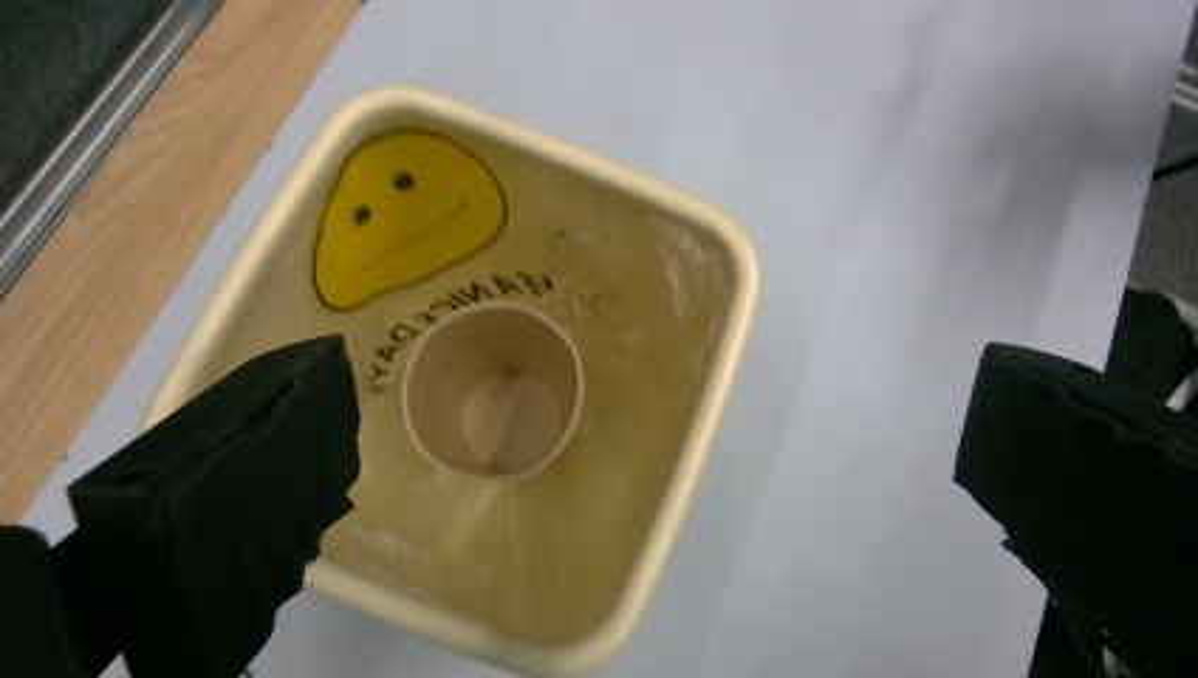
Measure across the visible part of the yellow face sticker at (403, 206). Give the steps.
True size: about 6.9 cm
Endpoints: (316, 250), (485, 166)
Size in the image = sqrt((485 - 316)^2 + (250 - 166)^2) = 189 px
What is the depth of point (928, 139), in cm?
38.6
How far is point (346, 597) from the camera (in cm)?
17.0
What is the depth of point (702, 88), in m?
0.387
